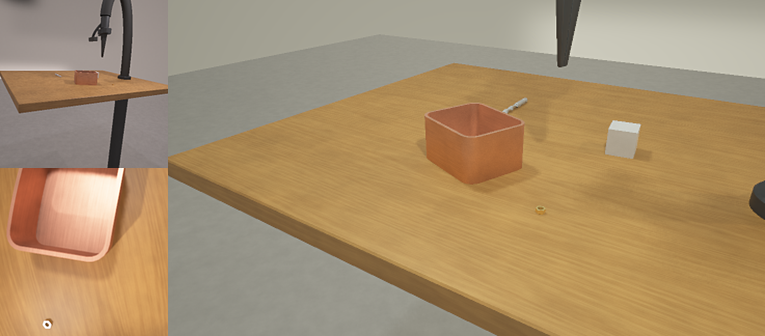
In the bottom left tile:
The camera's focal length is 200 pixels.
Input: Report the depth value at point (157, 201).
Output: 20.5 cm.
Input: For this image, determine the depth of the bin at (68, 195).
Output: 22.0 cm.
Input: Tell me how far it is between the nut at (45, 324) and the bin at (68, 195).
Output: 15.9 cm.
